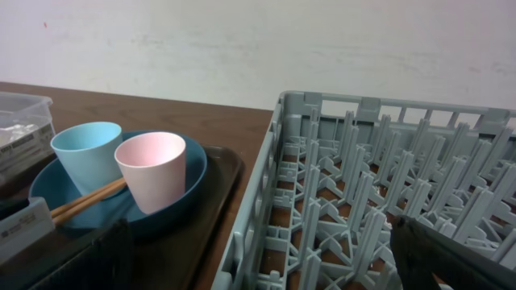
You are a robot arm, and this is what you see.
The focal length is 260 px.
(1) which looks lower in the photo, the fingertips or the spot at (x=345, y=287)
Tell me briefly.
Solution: The spot at (x=345, y=287) is lower in the photo.
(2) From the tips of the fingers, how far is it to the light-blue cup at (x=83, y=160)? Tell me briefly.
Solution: Approximately 276 mm.
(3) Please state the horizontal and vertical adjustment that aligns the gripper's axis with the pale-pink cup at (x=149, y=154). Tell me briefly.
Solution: It's 133 mm to the left and 75 mm down.
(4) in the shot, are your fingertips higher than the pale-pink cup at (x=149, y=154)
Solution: No.
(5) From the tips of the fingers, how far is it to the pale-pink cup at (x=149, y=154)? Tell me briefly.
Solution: Approximately 264 mm.
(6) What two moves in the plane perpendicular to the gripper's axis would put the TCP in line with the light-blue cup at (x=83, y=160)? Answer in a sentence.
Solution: It's 195 mm to the left and 67 mm down in the gripper's frame.
